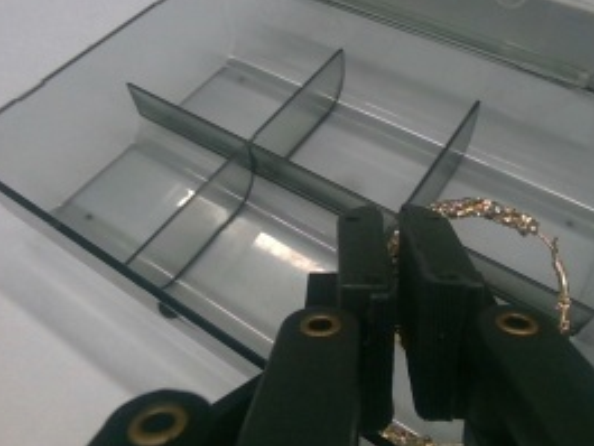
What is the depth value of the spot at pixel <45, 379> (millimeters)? 156 mm
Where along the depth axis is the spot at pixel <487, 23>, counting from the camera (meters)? 0.233 m
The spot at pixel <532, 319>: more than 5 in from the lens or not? no
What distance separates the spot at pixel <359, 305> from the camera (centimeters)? 7.0 cm
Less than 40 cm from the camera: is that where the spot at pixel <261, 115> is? yes
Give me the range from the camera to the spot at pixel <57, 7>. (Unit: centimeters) 27.6 cm
